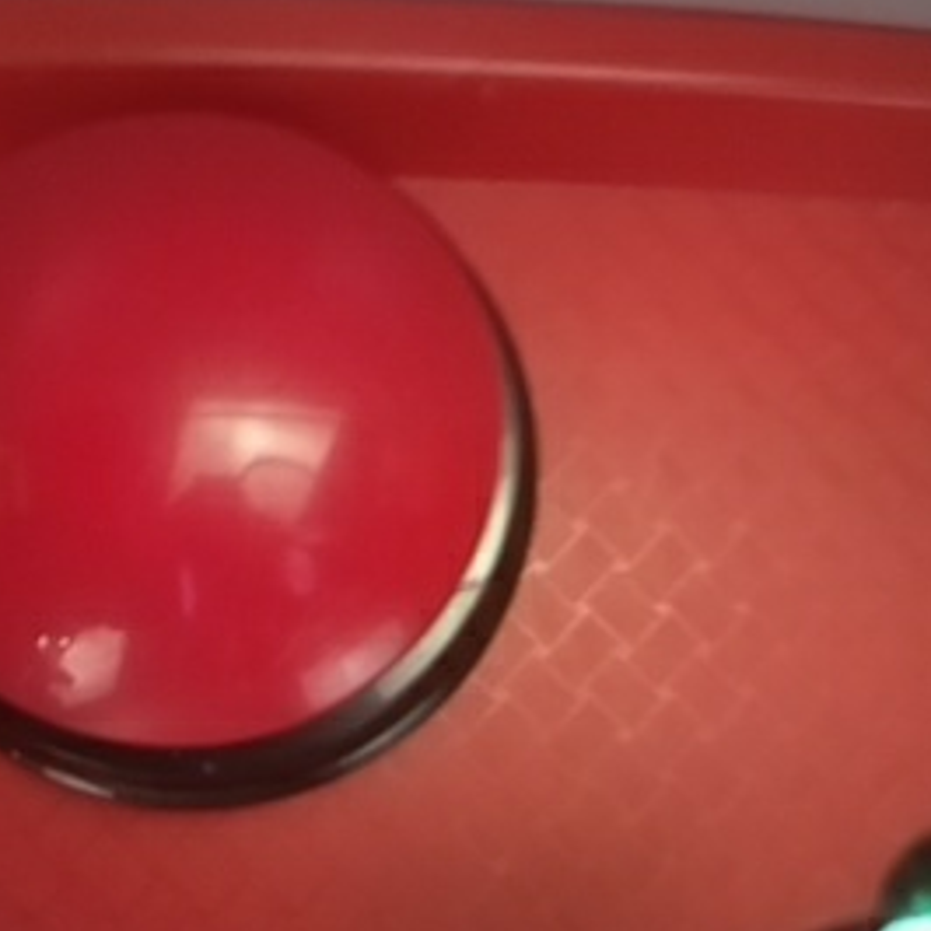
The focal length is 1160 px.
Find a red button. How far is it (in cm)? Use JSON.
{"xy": [197, 474], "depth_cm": 11.9}
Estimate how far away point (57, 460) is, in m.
0.119
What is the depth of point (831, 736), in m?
0.164
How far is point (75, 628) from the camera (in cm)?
12.0
